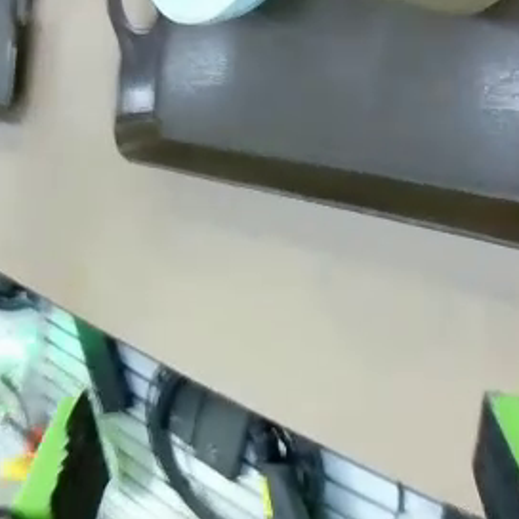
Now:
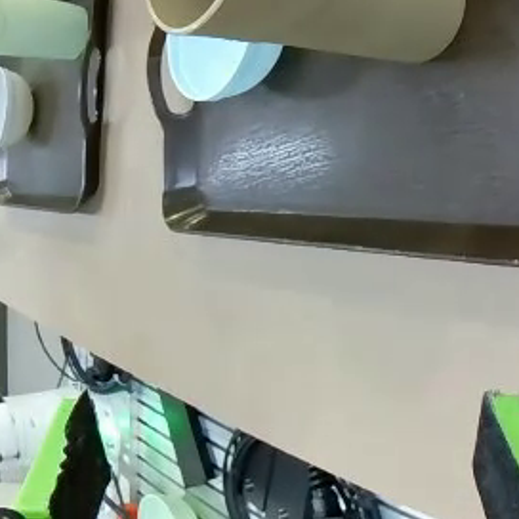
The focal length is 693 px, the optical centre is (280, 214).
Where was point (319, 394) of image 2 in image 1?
[296, 353]
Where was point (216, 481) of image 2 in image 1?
[136, 411]
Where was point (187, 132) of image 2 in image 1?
[149, 52]
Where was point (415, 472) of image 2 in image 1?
[405, 444]
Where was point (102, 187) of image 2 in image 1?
[29, 96]
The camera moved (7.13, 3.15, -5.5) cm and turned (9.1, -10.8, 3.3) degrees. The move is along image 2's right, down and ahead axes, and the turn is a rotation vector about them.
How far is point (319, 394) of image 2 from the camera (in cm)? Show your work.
Match in image 1: (296, 353)
Lens distortion: small
Corrected for the turn = (296, 353) rotated by (-9.1, 10.8, -3.3) degrees = (445, 472)
Parallax in x = 445 − 319 = 126 px
Pixels from centre = 445 − 280 = 165 px
Depth = (focal length × move right − pixels from centre × move ahead) / parallax = (693 × 7.13 − 165 × (-5.5)) / 126 = (4941.09 − (-907.5)) / 126 = 5848.59 / 126 = 46.4 cm
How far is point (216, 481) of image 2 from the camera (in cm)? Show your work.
Match in image 1: (136, 411)
Lens distortion: too large to triangulate
Depth by eye ≈ 82.0 cm
